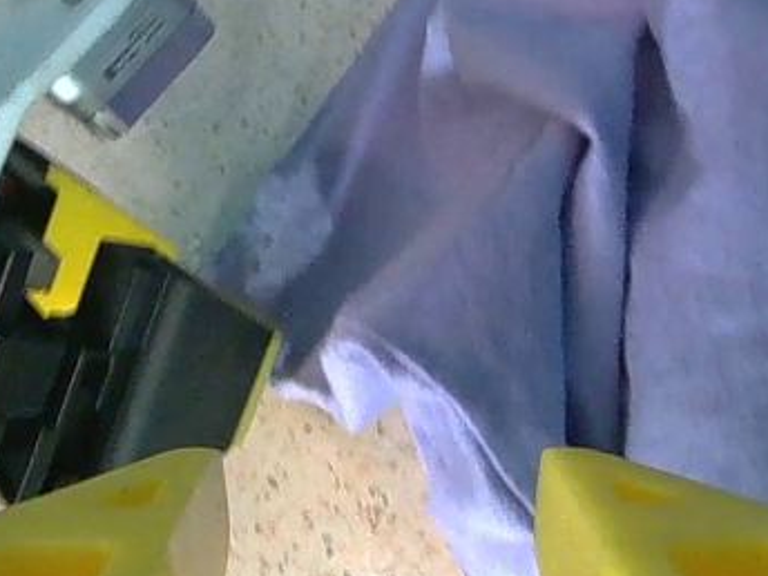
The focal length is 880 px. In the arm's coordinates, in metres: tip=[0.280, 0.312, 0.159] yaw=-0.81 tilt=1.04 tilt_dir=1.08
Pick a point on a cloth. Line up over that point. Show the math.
Cloth: at (684, 186)
Going straight down, the gripper lands at: (680, 570)
Error right in the picture ≈ 0.029 m
Error up in the picture ≈ 0.055 m
Picture right, in the arm's axes = (cos(yaw), sin(yaw)) = (cos(-0.81), sin(-0.81)) = (0.689, -0.724)
Picture up, in the arm's axes = (-sin(yaw), cos(yaw)) = (0.724, 0.689)
Move = error right × picture right + error up × picture up = 0.029 × (0.689, -0.724) + 0.055 × (0.724, 0.689) = (0.060, 0.017) m
New position = tip + move = (0.280, 0.312) + (0.060, 0.017) = (0.340, 0.329) m
Distance to move = √(0.060² + 0.017²) = 0.062 m
Lined up before moving (within 0.02 m)? 0.062 ≥ 0.02, so no
